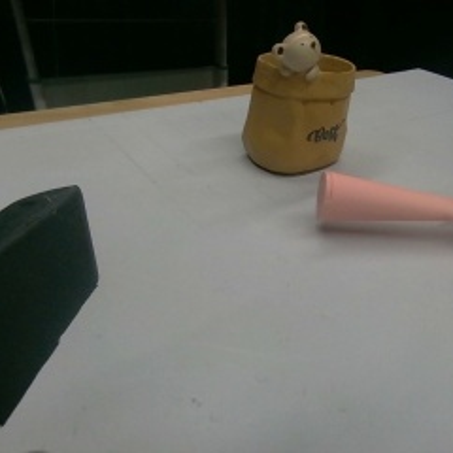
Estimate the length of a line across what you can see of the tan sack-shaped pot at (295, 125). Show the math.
Physical size: about 7.0 cm
Edge pixels: (287, 173), (304, 76)
Apparent size = sqrt((304 - 287)^2 + (173 - 76)^2) = 98 px
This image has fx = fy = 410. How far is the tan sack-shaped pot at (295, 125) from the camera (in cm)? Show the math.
Depth = focal length * physical size / apparent size = 410 * 7.0 / 98 = 29.3 cm
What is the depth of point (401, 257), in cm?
24.1
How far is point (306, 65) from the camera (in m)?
0.27
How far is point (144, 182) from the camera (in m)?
0.29
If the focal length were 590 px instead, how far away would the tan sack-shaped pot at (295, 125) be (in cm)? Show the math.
Depth = focal length * physical size / apparent size = 590 * 7.0 / 98 = 42.1 cm
